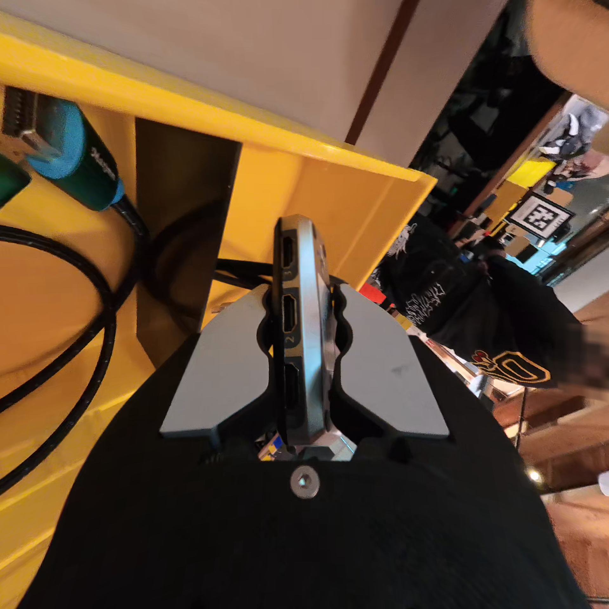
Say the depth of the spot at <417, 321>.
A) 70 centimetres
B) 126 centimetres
B)
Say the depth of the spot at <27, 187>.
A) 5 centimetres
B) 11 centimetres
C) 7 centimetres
B)
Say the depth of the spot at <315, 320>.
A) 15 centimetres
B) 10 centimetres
B)
